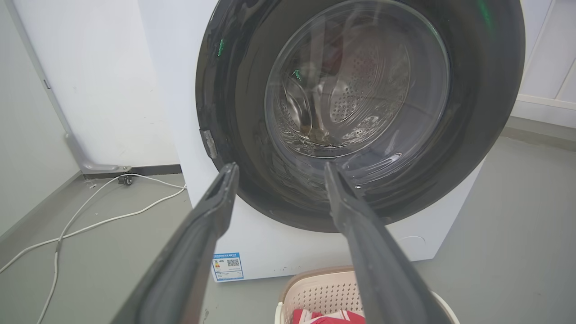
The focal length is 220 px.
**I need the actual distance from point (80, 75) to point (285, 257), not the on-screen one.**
Approx. 101.9 centimeters

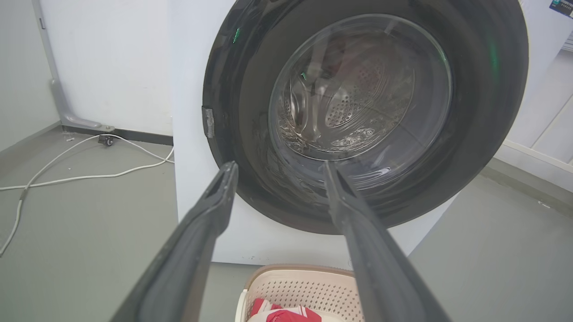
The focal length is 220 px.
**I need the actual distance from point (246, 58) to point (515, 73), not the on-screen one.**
Approx. 38.8 centimeters

